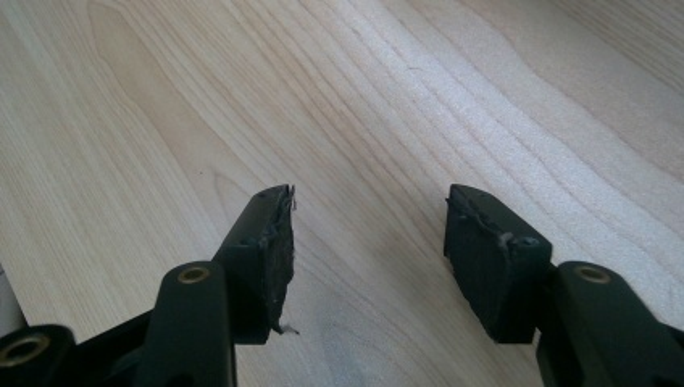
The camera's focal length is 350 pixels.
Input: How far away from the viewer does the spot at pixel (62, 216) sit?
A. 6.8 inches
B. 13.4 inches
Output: A
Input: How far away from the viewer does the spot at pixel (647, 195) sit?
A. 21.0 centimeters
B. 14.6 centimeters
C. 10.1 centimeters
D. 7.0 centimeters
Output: C
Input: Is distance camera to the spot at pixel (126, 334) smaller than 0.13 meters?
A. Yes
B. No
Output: A
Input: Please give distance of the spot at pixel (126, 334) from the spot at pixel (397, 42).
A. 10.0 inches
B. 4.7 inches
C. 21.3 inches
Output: B
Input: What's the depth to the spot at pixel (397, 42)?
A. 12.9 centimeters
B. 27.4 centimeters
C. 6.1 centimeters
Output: A
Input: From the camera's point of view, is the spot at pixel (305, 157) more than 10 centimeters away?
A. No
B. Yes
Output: B
